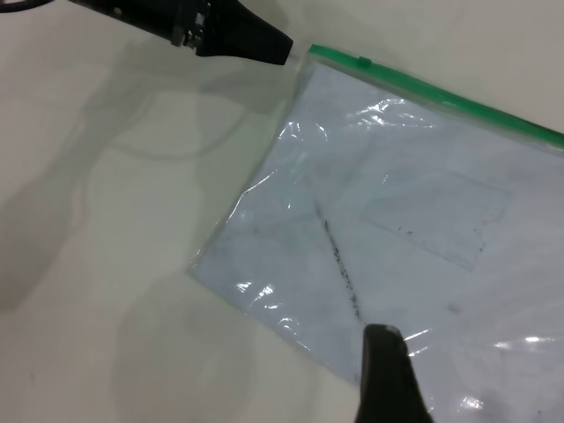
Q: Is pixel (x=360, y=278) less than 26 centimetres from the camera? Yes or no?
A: No.
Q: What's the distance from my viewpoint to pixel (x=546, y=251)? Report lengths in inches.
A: 12.8 inches.
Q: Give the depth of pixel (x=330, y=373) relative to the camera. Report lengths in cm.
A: 35.1 centimetres.
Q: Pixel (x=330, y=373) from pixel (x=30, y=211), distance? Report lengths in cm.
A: 29.3 centimetres.
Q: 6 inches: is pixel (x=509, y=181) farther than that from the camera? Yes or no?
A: Yes.
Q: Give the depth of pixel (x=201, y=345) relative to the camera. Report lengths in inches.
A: 15.1 inches.
